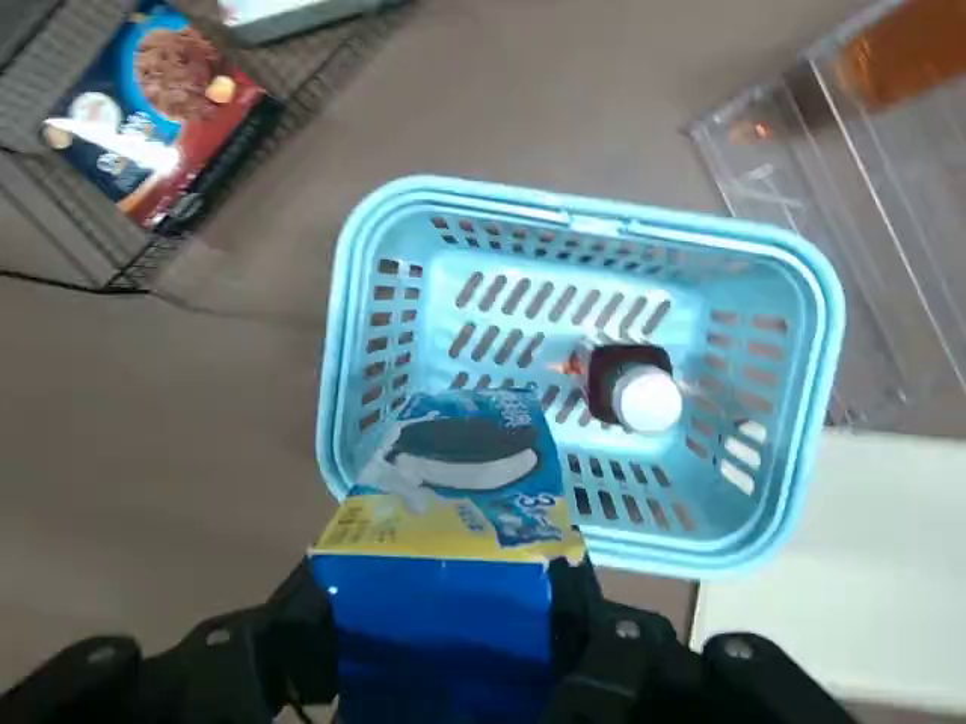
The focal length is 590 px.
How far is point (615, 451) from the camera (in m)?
0.552
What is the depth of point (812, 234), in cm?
52.4
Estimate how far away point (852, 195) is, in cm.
51.7
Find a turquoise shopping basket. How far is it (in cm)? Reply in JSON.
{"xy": [471, 285], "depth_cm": 54.1}
